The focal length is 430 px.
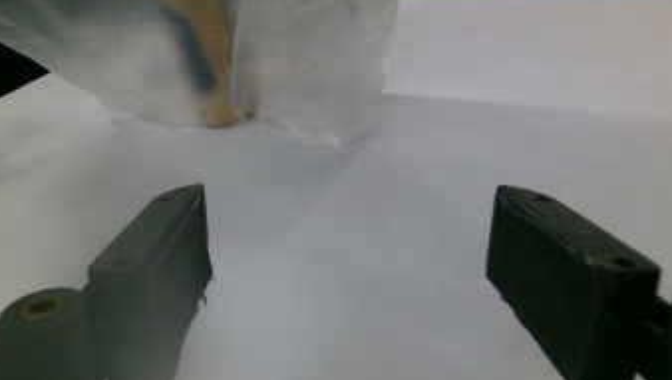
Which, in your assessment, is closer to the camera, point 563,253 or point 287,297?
point 563,253

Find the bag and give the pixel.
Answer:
(287, 36)

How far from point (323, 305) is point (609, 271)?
137 mm

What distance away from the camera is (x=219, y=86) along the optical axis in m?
0.321

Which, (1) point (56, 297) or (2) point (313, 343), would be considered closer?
(1) point (56, 297)

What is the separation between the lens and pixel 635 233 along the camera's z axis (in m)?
0.188

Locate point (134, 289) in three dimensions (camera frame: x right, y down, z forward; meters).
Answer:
(-0.032, 0.016, 0.066)

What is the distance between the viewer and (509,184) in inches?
8.85

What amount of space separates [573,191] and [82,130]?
393mm

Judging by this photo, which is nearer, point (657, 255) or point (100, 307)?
point (100, 307)

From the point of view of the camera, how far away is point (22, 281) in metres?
0.240

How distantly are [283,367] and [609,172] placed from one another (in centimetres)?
17.9

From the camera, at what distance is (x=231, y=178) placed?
0.916 ft

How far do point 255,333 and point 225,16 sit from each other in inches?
8.46

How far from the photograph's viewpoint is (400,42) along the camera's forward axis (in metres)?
0.383

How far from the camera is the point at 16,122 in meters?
0.438

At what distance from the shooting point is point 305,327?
18.3 cm

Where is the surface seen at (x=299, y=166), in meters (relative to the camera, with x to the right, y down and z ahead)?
(-0.024, -0.015, 0.274)
